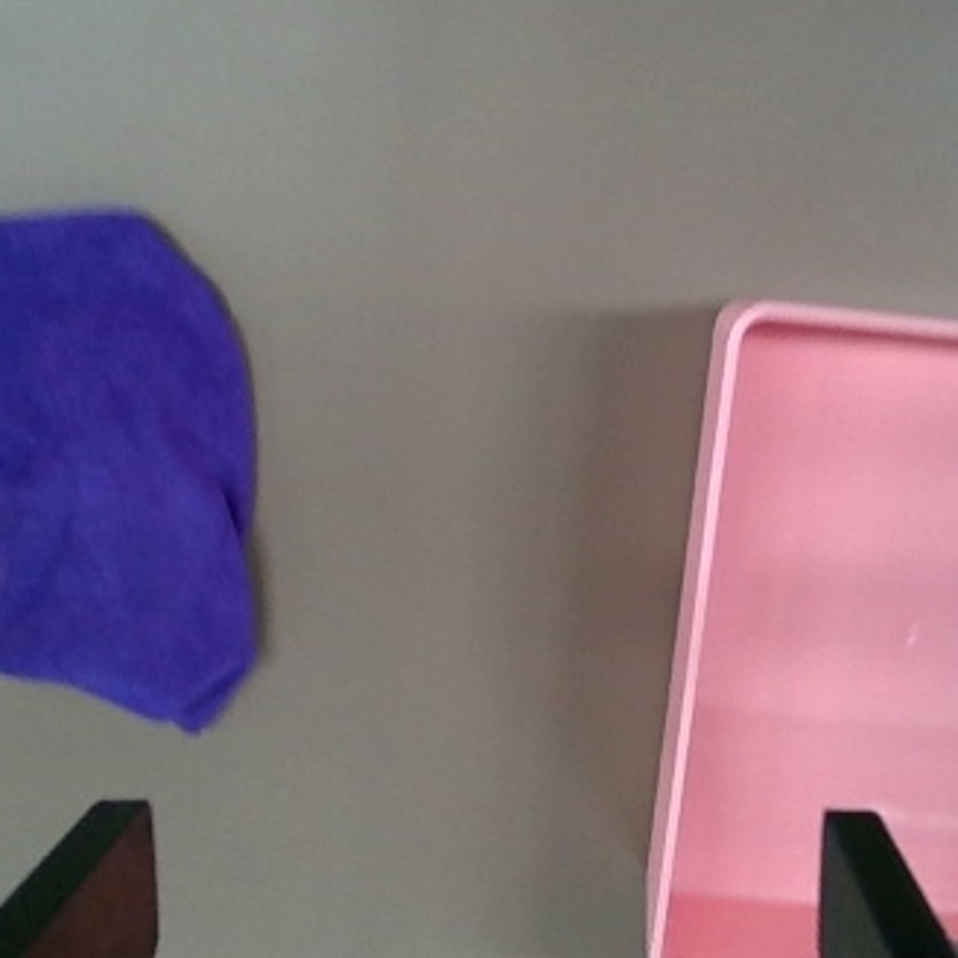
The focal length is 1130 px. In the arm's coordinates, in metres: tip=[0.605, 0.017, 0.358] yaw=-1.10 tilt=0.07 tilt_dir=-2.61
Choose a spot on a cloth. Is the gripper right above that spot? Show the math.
Cloth: at (86, 462)
Where the gripper would land: (538, 404)
Gap right in the image ≈ -0.203 m
Gap up in the image ≈ -0.020 m
Image right, in the arm's axes = (cos(yaw), sin(yaw)) = (cos(-1.10), sin(-1.10)) = (0.454, -0.891)
Image up, in the arm's axes = (-sin(yaw), cos(yaw)) = (0.891, 0.454)
Move = gap right × image right + gap up × image up = -0.203 × (0.454, -0.891) + (-0.020) × (0.891, 0.454) = (-0.110, 0.172) m
New position = tip + move = (0.605, 0.017) + (-0.110, 0.172) = (0.495, 0.189) m
Distance to move = √((-0.110)² + 0.172²) = 0.204 m
Lined up (within 0.02 m)? 0.204 ≥ 0.02, so no
